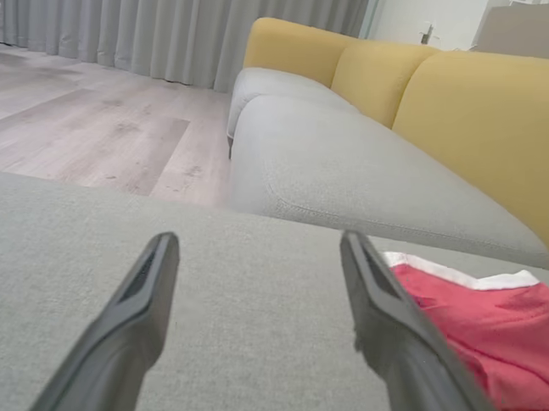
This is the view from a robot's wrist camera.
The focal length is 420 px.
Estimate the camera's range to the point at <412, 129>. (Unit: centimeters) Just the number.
153.9

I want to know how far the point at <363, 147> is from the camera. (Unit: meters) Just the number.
1.021

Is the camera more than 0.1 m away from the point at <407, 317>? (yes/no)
No

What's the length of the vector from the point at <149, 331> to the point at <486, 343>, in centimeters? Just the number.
24.6

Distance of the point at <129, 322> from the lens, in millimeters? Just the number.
75

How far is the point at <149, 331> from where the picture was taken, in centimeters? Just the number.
8.0

